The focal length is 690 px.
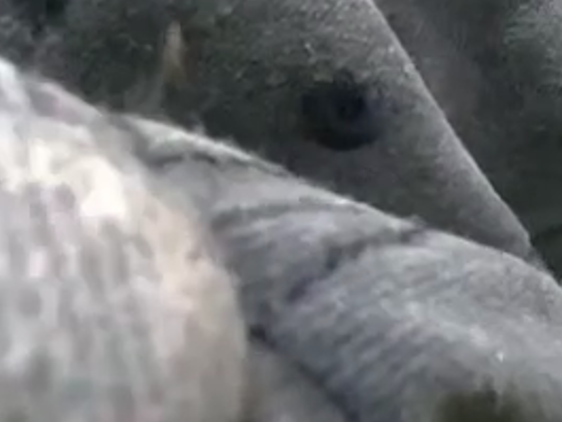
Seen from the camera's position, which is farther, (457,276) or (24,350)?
(457,276)

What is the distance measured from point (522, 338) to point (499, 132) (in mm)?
40

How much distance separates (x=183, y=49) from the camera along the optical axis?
79 millimetres

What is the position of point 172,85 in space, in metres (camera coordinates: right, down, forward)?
(-0.012, -0.014, 0.081)

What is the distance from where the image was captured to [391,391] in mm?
60

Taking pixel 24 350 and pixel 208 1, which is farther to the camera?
pixel 208 1

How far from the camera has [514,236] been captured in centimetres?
8.6

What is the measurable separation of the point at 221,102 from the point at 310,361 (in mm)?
35

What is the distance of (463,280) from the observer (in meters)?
0.066

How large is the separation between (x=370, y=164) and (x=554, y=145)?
3.0 cm

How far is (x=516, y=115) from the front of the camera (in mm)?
95

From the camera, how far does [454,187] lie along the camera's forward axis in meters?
0.084

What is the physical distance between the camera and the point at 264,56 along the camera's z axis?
0.080 meters

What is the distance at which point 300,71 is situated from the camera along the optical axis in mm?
81

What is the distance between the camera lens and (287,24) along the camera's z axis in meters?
0.079

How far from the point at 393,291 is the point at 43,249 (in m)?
0.030

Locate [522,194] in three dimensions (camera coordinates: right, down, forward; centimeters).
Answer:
(3.6, -0.3, 9.7)

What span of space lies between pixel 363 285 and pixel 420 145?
0.087 feet

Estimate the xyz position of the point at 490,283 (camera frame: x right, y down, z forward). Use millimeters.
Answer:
(21, 7, 68)

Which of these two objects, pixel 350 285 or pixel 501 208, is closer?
pixel 350 285
